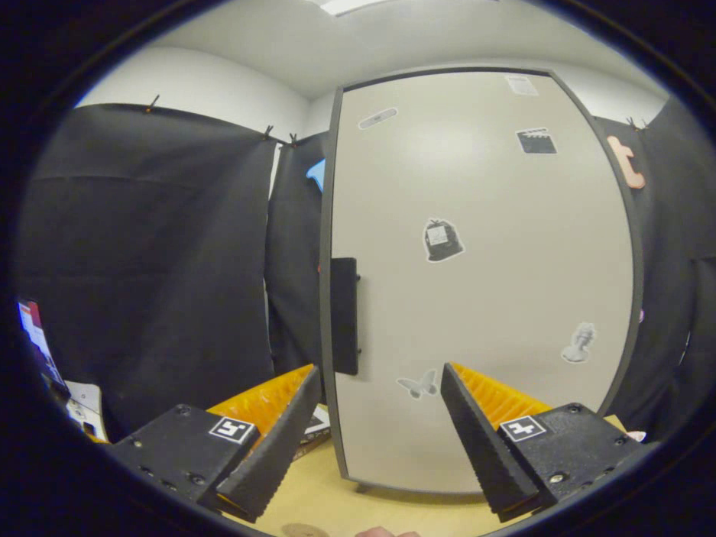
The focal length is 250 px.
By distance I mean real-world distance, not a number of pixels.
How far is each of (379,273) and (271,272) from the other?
32.93 inches

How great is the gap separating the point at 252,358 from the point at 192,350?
26.5cm

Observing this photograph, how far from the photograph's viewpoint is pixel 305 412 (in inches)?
4.29

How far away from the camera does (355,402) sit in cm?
28.1

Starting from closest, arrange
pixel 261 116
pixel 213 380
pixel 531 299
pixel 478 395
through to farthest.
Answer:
pixel 478 395 → pixel 531 299 → pixel 213 380 → pixel 261 116

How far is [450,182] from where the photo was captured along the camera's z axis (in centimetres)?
23.9

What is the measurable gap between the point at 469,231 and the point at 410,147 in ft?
0.457

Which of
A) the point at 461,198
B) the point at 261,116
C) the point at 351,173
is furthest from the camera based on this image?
the point at 261,116

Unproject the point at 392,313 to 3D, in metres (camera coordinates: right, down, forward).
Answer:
(0.038, 0.056, 0.264)

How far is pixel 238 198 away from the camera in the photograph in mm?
944

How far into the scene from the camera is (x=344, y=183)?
301 mm

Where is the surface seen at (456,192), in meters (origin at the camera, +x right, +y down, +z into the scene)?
(0.104, -0.093, 0.236)

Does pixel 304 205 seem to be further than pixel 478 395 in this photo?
Yes

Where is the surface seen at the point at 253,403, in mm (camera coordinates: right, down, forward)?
(-50, 71, 91)

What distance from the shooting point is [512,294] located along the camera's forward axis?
8.12 inches

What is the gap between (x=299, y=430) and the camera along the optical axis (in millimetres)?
95

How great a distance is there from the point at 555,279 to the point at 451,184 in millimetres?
159

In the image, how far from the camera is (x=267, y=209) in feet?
3.494

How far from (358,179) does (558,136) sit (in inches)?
10.49

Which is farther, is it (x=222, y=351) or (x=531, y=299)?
(x=222, y=351)

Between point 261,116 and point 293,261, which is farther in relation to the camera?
point 261,116

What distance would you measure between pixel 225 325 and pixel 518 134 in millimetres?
1052

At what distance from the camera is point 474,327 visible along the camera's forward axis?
8.75 inches
